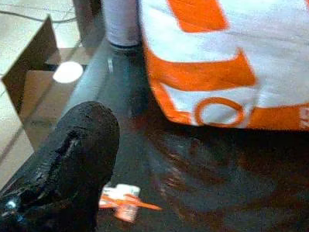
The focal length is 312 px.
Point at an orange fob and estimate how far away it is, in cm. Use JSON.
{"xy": [126, 198], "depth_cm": 30.2}
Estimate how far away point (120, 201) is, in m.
0.30
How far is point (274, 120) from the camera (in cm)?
33.9
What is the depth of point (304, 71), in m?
0.29
